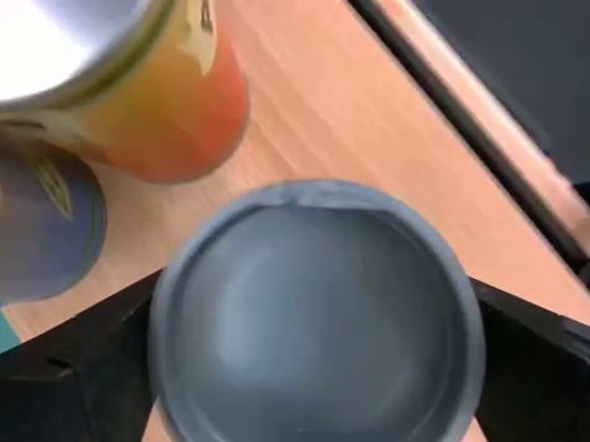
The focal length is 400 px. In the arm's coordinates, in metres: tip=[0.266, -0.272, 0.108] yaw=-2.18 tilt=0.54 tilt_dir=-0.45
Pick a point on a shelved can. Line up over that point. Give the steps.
Shelved can: at (106, 75)
Spot straight below the gripper: (314, 288)
Offset right in the picture: about -0.041 m
Offset up in the picture: about 0.042 m
Picture right, in the arm's axes = (cos(yaw), sin(yaw)) = (cos(-2.18), sin(-2.18)) = (-0.572, -0.820)
Picture up, in the arm's axes = (-sin(yaw), cos(yaw)) = (0.820, -0.572)
Move = offset right * picture right + offset up * picture up = -0.041 * (-0.572, -0.820) + 0.042 * (0.820, -0.572) = (0.058, 0.010) m
Target = tip + move = (0.266, -0.272) + (0.058, 0.010) = (0.324, -0.262) m
Distance to move = sqrt(0.058^2 + 0.010^2) = 0.059 m
Lined up already (within 0.02 m)? 0.059 >= 0.02, so no
